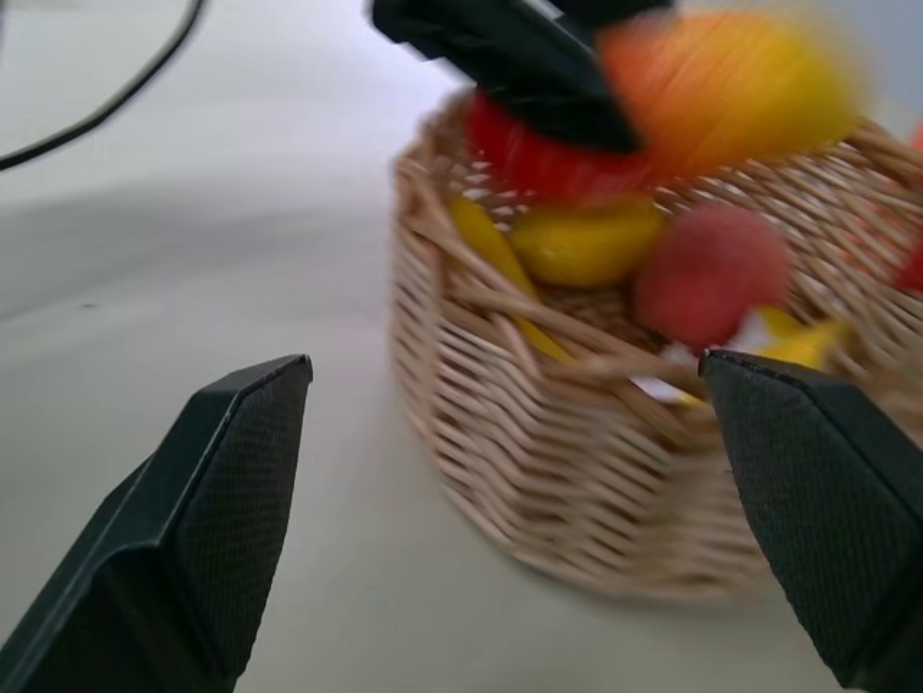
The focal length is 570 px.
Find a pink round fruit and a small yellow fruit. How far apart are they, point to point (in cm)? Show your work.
Pink round fruit: at (708, 272), depth ≈ 23.0 cm
Small yellow fruit: at (586, 241), depth ≈ 24.9 cm
Offset in the image plane ≈ 4.8 cm
Depth offset = 24.9 − 23.0 = 1.9 cm
Straight-line distance = √(offset in the image plane² + depth offset²) = √(4.8² + 1.9²) = 5.2 cm
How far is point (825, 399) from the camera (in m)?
0.073
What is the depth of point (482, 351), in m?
0.145
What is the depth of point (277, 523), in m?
0.083
